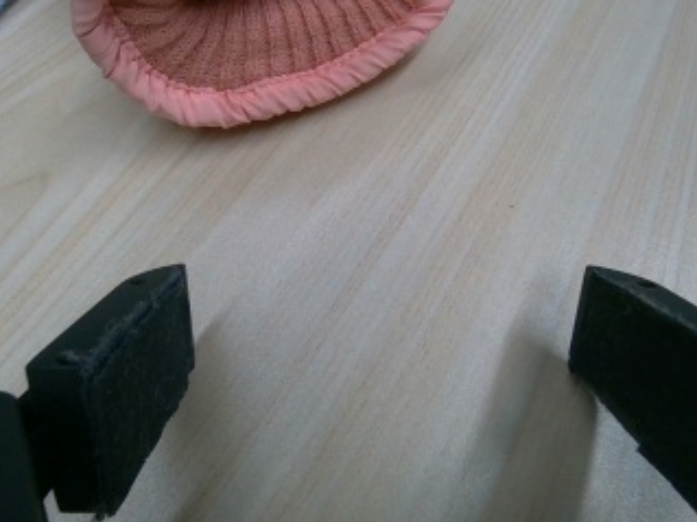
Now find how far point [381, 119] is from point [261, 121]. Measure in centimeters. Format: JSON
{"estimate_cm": 3.4}

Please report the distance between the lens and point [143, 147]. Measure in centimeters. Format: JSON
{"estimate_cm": 12.9}

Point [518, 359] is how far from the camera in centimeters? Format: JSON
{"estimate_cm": 10.4}

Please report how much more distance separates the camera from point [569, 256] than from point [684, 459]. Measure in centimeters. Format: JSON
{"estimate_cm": 4.9}

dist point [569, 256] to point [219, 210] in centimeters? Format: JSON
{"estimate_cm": 8.8}

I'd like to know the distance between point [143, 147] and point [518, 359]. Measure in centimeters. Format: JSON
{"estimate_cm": 11.0}

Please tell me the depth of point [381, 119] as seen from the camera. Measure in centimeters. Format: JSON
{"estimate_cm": 13.6}

